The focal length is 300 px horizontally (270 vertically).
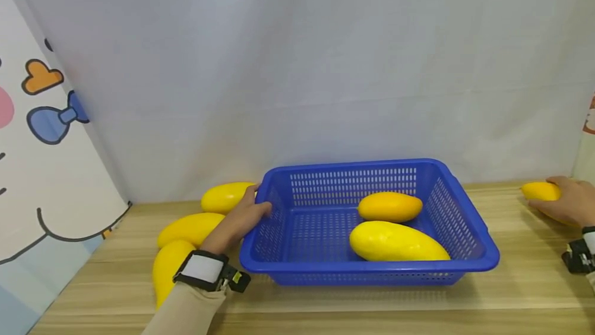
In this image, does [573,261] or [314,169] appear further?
[314,169]

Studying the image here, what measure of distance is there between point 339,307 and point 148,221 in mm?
478

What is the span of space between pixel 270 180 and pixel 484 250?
0.36m

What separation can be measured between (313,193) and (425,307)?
296 millimetres

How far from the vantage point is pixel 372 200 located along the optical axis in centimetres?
57.4

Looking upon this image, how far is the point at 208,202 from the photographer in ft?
2.15

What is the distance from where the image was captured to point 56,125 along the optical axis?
560 mm

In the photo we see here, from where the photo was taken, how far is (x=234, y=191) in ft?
2.19

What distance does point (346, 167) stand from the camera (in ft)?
1.98

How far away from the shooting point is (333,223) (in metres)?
0.61

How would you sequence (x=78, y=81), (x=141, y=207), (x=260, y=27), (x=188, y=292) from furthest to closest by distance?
1. (x=141, y=207)
2. (x=78, y=81)
3. (x=260, y=27)
4. (x=188, y=292)

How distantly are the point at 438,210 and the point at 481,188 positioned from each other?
0.19 meters

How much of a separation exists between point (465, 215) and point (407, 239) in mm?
94

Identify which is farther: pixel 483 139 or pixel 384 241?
pixel 483 139

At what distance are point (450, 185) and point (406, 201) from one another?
87 millimetres

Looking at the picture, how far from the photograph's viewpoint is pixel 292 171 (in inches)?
24.64

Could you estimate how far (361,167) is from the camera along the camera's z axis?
0.60 m

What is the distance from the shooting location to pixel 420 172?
59.0 centimetres

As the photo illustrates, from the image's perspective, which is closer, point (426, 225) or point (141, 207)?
point (426, 225)

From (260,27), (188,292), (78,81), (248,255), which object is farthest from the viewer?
(78,81)

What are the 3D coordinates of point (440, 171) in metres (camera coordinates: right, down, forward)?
(0.257, 0.008, 0.545)

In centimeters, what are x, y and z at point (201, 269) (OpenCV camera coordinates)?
(-12.7, 15.0, 41.2)

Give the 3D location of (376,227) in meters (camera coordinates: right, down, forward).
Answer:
(0.129, 0.108, 0.500)
